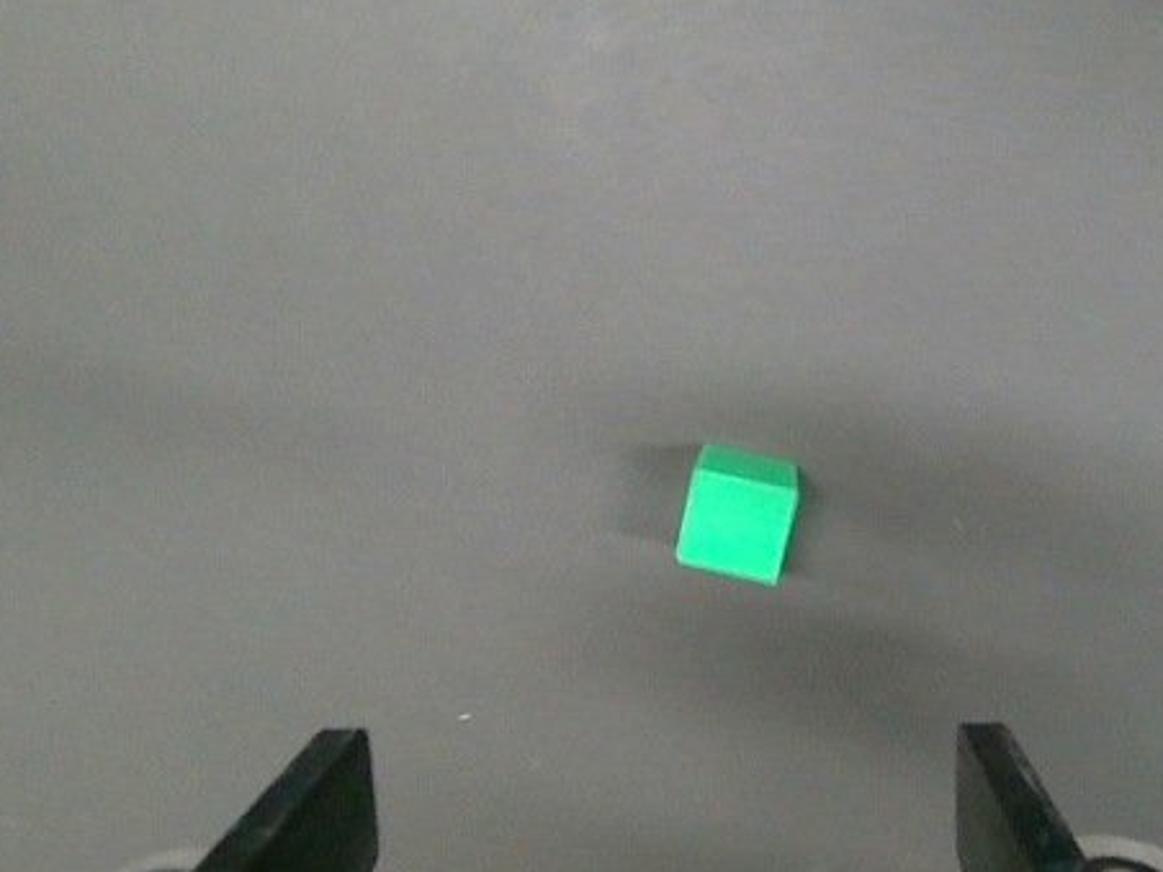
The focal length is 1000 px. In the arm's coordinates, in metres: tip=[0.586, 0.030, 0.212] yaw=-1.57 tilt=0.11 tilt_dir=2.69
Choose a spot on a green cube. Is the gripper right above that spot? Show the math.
Green cube: at (742, 515)
Going straight down, the gripper lands at: (727, 494)
Gap right in the image: about 0.005 m
Gap up in the image: about -0.008 m
Image right, in the arm's axes = (cos(yaw), sin(yaw)) = (cos(-1.57), sin(-1.57)) = (0.001, -1.000)
Image up, in the arm's axes = (-sin(yaw), cos(yaw)) = (1.000, 0.001)
Move = gap right * image right + gap up * image up = 0.005 * (0.001, -1.000) + (-0.008) * (1.000, 0.001) = (-0.008, -0.005) m
New position = tip + move = (0.586, 0.030) + (-0.008, -0.005) = (0.578, 0.025) m
Distance to move = sqrt((-0.008)^2 + (-0.005)^2) = 0.009 m
Lined up (within 0.02 m)? 0.009 < 0.02, so yes
